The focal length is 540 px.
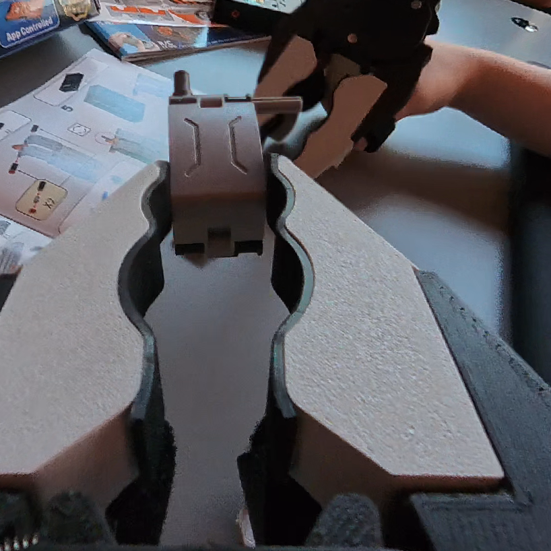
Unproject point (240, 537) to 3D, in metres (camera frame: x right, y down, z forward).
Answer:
(-0.015, 0.096, 0.219)

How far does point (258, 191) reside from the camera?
129mm

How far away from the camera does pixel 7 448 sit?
6.7 centimetres

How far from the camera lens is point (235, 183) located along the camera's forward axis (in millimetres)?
129

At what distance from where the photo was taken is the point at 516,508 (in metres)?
0.067

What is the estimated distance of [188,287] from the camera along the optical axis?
28.2cm

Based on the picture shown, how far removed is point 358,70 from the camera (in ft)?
1.149

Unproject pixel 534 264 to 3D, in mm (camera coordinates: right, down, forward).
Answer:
(156, -12, 351)

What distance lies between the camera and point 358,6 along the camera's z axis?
0.327 metres

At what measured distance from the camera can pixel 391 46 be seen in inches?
12.66

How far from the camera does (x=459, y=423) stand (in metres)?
0.075
